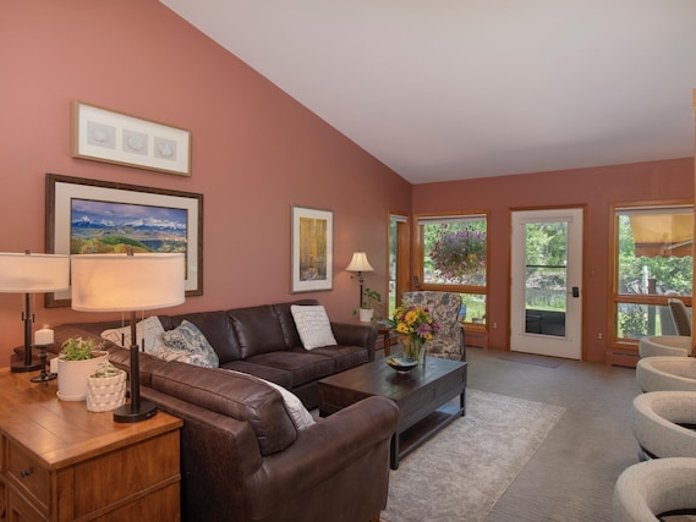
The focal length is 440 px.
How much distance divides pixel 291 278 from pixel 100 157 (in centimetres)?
223

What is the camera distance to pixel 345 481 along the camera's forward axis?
6.42 ft

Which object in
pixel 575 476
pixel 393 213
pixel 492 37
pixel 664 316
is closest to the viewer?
pixel 575 476

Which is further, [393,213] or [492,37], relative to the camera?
[393,213]

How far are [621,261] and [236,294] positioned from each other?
15.5 ft

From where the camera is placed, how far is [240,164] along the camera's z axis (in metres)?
4.44

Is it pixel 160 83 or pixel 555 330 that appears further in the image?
pixel 555 330

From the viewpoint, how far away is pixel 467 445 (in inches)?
127

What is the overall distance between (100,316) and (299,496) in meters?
2.52

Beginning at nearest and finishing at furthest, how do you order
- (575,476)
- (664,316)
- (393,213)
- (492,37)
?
1. (575,476)
2. (492,37)
3. (664,316)
4. (393,213)

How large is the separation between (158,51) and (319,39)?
136cm

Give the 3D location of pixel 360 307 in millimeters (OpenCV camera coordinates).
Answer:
(166, 619, 5912)

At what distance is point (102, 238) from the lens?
11.3 ft

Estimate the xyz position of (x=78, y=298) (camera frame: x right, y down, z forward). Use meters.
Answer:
(-1.00, 0.14, 1.67)

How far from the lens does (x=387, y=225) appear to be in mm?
6561

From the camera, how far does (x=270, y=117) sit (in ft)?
15.5

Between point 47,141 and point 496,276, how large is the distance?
548 centimetres

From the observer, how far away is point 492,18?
3230mm

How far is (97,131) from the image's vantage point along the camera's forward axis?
11.1 feet

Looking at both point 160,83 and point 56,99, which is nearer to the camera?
point 56,99

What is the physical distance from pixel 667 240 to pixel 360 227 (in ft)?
12.3

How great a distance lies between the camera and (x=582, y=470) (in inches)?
112

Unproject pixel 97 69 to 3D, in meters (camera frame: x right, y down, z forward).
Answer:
(-1.89, -1.45, 3.40)
